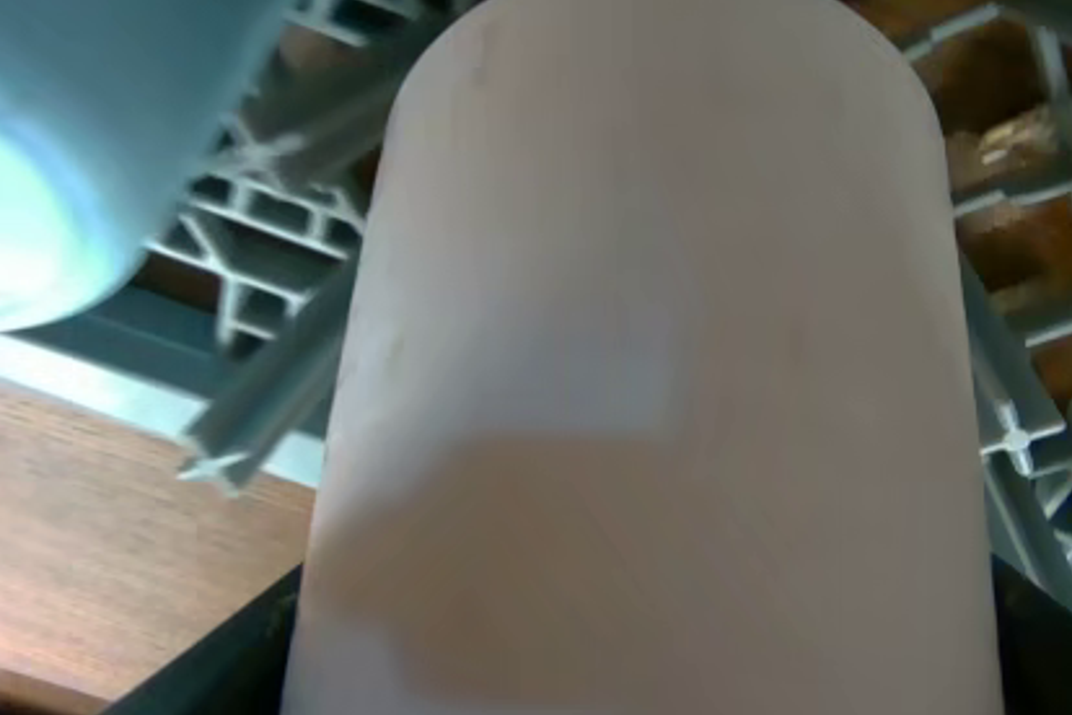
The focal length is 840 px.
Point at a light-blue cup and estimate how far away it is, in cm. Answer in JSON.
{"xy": [3, 104], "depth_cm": 9.6}
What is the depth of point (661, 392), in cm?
6.6
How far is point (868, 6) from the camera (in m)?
0.178
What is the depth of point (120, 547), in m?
0.267
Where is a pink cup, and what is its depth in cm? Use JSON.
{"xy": [653, 338], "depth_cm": 6.8}
